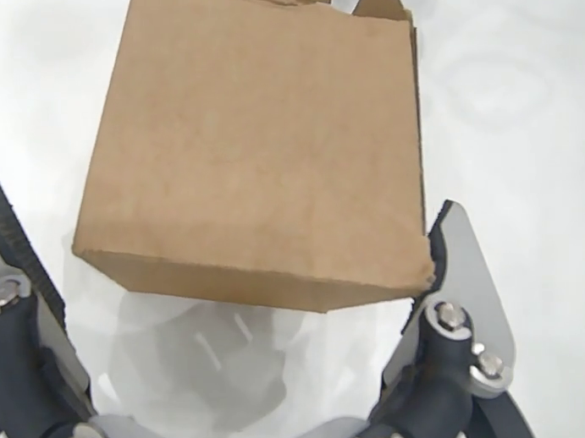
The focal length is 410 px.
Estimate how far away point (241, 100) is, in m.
0.100
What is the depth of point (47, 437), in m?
0.061
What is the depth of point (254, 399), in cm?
15.2
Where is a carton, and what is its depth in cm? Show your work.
Pixel: (255, 166)
Edges: (106, 101), (420, 154)
Span in the image = √((420 − 106)² + (154 − 101)²) = 318 px
Actual span ≈ 7.9 cm
Distance = focal length × actual span / span in the image = 410 × 7.9 / 318 = 10.2 cm
